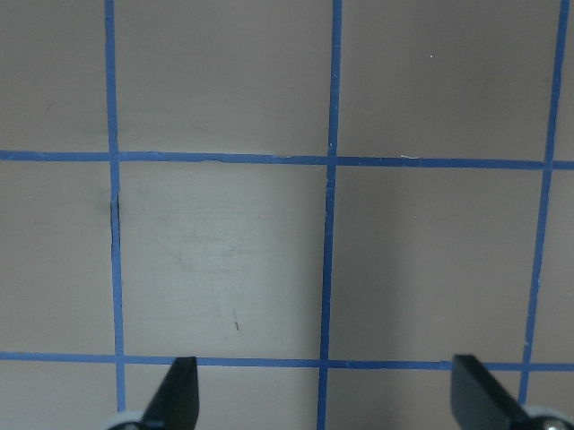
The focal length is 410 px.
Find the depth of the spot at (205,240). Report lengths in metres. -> Depth: 0.471 metres.
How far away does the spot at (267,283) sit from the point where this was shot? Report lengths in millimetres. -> I'd say 478 millimetres.
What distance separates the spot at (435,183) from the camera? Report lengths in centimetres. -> I'd estimate 46.3 centimetres.
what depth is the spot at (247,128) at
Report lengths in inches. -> Looks like 17.9 inches.
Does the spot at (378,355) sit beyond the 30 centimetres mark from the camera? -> yes
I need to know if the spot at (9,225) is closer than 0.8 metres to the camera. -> yes
